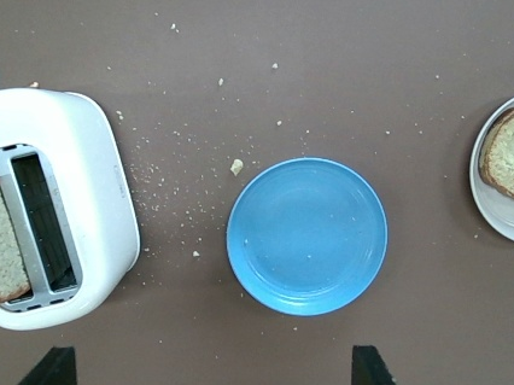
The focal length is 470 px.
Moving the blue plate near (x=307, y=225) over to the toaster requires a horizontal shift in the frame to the left.
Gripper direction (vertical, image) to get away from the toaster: down.
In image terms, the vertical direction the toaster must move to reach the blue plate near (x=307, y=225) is down.
